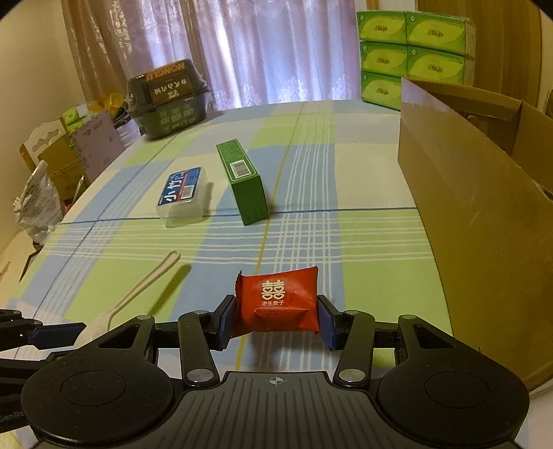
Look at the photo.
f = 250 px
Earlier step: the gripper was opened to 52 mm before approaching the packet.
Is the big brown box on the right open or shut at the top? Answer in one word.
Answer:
Open
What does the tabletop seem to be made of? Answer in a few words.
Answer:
Pale wood or wood-look planks
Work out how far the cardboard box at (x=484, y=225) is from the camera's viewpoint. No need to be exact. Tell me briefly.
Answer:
Roughly 116mm from the viewpoint.
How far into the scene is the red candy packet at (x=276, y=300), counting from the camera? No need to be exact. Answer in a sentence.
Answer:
It's roughly 135mm from the lens.
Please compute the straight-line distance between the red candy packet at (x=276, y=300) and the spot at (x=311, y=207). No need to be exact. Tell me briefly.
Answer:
Just about 174mm.
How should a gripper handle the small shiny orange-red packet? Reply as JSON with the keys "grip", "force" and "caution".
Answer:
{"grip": "pinch from opposite sides", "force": "light", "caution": "avoid crushing or tearing the wrapper"}
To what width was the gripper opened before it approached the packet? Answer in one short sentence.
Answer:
The gripper was opened to 52 mm.
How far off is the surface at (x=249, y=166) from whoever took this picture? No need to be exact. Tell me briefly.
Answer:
264mm from the camera.
